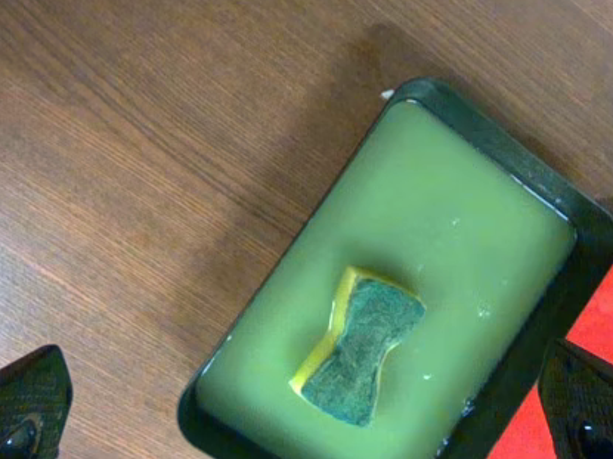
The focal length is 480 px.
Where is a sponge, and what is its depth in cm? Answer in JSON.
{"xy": [377, 315], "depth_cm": 31.5}
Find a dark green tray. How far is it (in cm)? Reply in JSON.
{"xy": [216, 440], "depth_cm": 30.7}
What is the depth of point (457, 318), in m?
0.34
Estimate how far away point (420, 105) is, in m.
0.34
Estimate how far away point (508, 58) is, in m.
0.36
